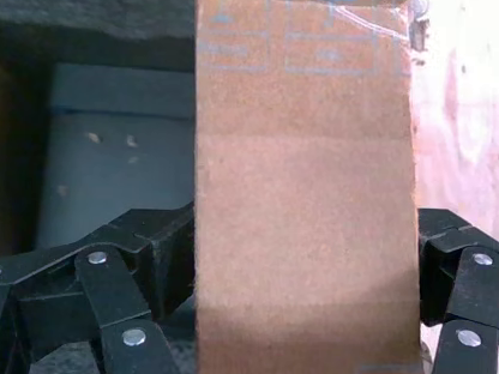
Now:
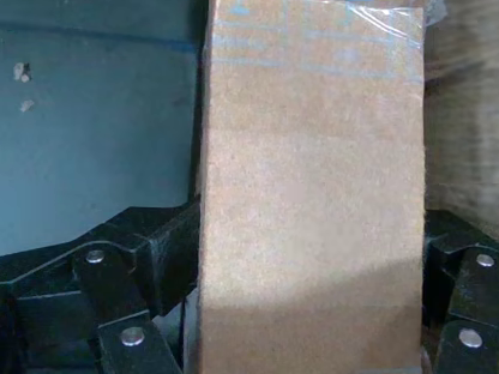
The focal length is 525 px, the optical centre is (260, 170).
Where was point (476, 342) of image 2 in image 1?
on the gripper
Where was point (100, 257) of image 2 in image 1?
on the gripper
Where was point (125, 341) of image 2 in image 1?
on the gripper
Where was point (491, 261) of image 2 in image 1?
on the gripper
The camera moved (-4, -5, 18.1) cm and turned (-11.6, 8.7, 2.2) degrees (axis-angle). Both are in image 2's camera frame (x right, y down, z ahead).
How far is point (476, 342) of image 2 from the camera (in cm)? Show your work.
Same point in image 1: it moves with the camera, so can't triangulate
Depth ~ 8.8 cm
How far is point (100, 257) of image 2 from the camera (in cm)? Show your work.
Same point in image 1: it moves with the camera, so can't triangulate
Depth ~ 10.8 cm
